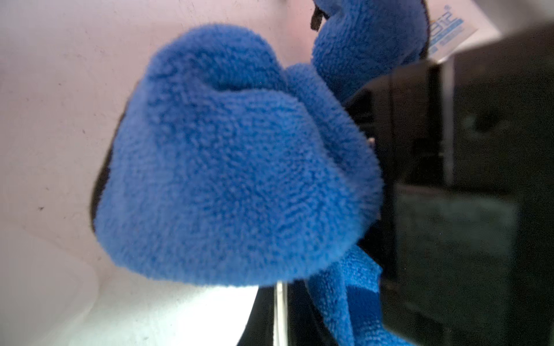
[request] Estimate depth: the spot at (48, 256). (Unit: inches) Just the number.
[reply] 3.9
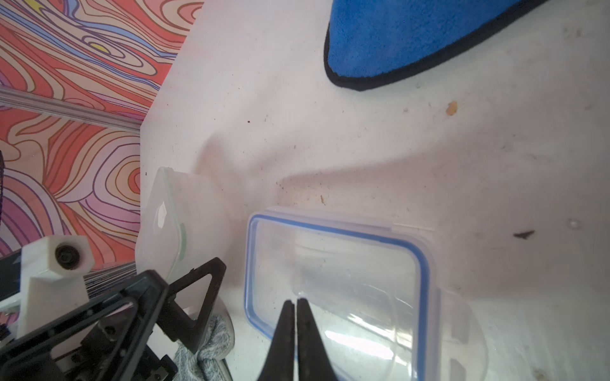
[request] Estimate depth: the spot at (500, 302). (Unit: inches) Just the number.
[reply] 4.5
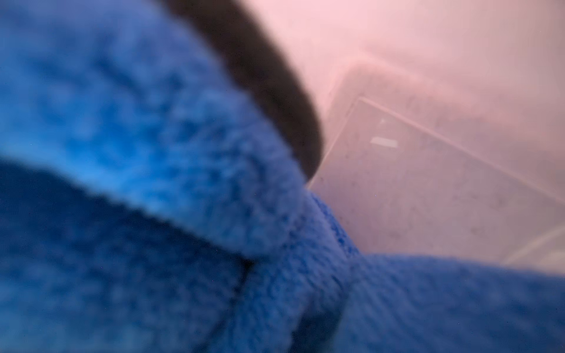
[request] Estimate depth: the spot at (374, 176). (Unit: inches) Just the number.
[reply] 2.7
